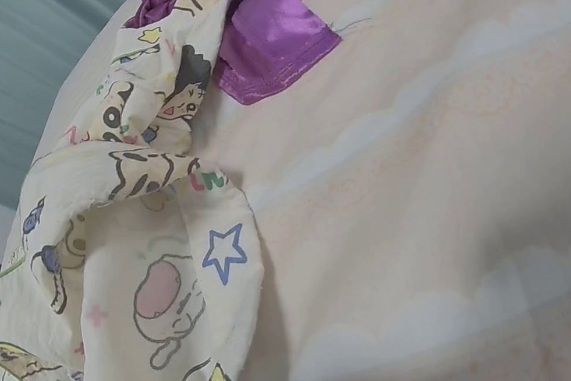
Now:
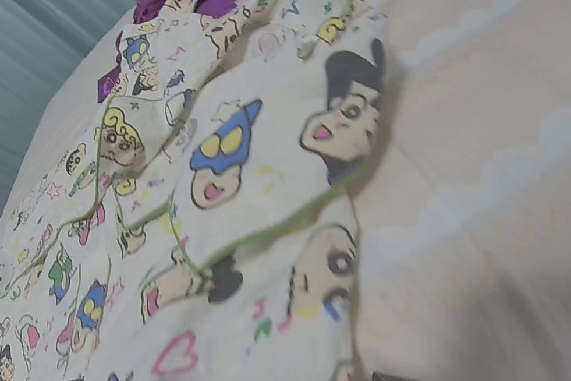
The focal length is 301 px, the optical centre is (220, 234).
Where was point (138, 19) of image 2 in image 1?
[140, 17]
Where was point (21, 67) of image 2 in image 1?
[33, 45]
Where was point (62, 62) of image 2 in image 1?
[79, 36]
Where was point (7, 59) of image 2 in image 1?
[17, 38]
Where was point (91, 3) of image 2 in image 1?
out of view
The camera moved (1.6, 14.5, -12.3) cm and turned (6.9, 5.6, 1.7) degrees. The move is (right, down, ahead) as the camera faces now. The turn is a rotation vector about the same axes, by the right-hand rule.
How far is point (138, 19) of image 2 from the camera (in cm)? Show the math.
In image 1: (140, 17)
Lens distortion: too large to triangulate
Depth: about 37.3 cm
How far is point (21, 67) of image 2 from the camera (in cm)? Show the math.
In image 1: (33, 45)
Lens distortion: too large to triangulate
Depth: about 127.9 cm
